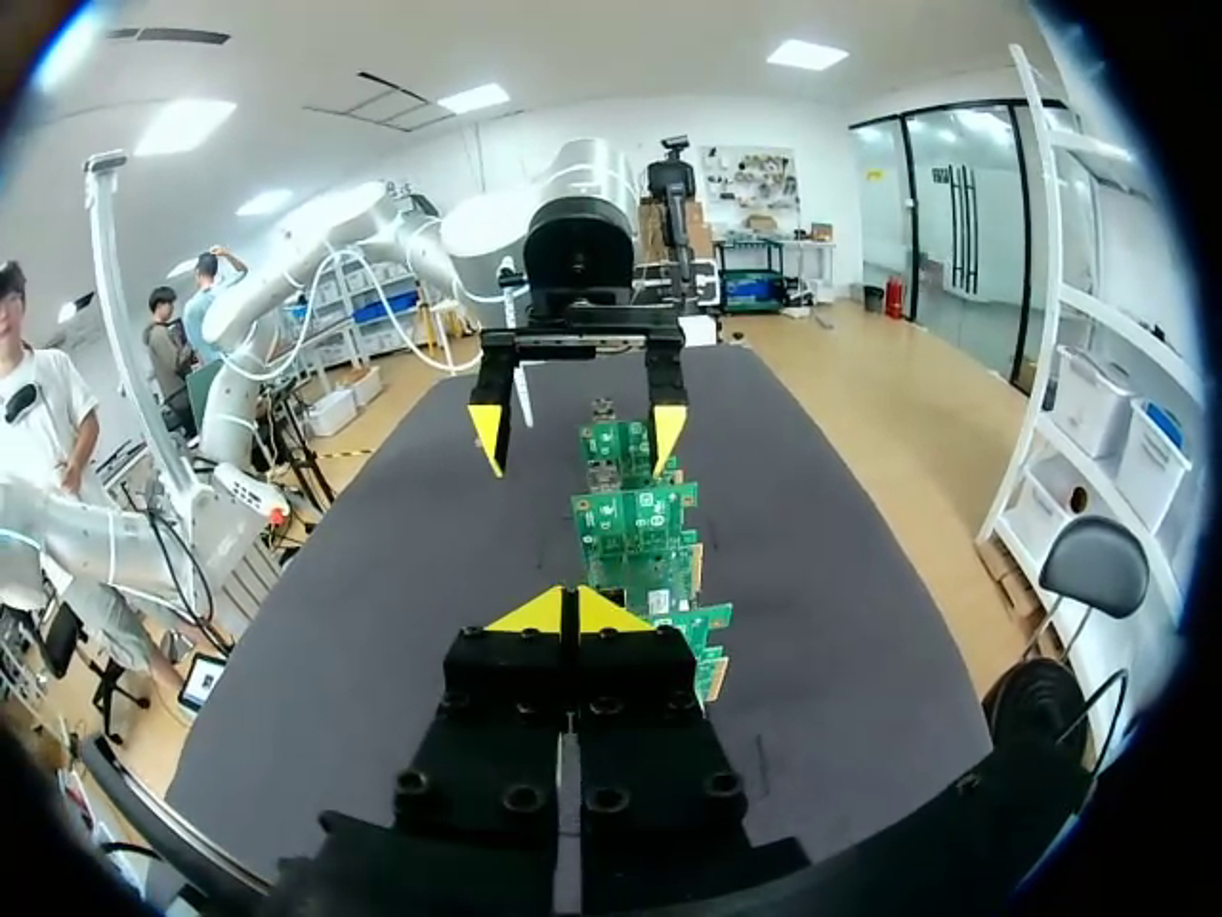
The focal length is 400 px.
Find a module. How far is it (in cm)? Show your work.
Pixel: (642, 558)
Edge pixels: (586, 570), (698, 538)
Size in the image = √((698 − 586)² + (570 − 538)²) = 116 px
Real size ≈ 6.7 cm
Distance from the camera = focal length × real size / size in the image = 400 × 6.7 / 116 = 23.1 cm
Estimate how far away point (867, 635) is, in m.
0.23
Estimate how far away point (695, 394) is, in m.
0.61
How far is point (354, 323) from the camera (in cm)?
376.8
